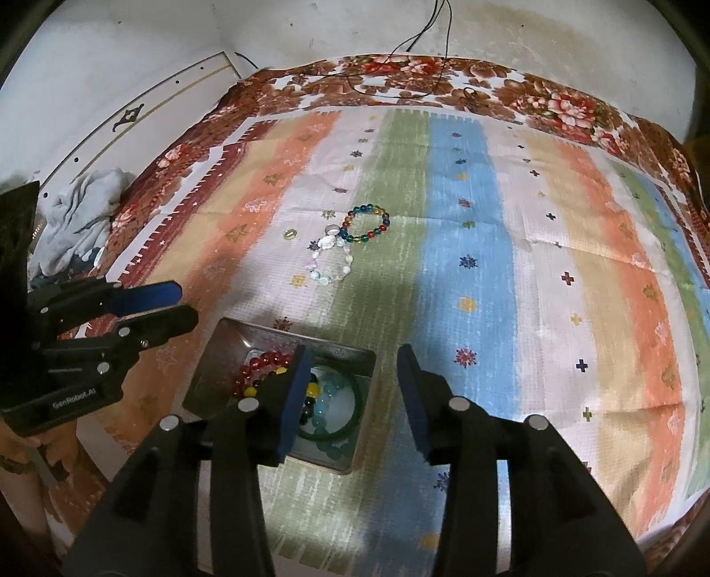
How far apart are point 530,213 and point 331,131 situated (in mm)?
440

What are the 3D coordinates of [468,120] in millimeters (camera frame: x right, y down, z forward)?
(271, -398, 523)

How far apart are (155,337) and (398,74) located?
0.981m

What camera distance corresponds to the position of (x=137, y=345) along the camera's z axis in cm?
10.7

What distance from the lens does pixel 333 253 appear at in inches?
13.20

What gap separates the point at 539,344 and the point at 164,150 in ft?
3.448

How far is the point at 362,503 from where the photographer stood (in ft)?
0.575

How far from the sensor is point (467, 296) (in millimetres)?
280

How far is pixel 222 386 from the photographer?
0.724ft

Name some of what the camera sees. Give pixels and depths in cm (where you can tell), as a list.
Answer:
- red bracelet [259,361]
- tin [213,355]: 21.1 cm
- striped bedspread [488,275]: 29.1 cm

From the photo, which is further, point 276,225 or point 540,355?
point 276,225

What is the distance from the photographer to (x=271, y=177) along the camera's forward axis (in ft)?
1.487

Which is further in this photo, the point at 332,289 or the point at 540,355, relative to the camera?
the point at 332,289

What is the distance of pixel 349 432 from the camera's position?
0.707 ft

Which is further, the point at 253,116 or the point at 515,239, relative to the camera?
the point at 253,116

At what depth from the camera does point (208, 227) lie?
40.2cm

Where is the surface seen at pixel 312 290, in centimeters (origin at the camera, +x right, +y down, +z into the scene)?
(-4.9, 0.4, 30.8)

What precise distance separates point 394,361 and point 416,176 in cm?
30.0
